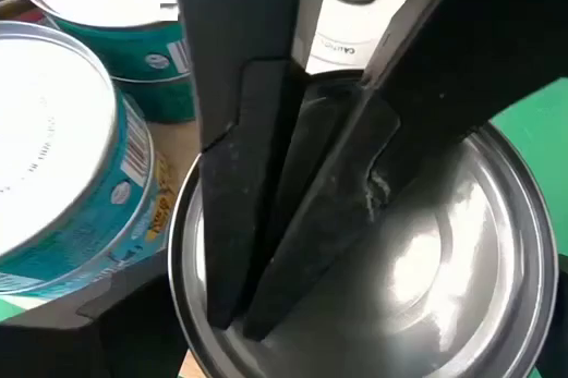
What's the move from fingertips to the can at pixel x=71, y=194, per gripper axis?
7.9 cm left, then 2.0 cm up, then 0.6 cm back
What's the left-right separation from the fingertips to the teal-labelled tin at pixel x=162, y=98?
8.0 cm left
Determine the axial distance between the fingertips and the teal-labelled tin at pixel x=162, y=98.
6.2 cm
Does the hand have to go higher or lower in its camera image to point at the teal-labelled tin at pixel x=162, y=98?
up
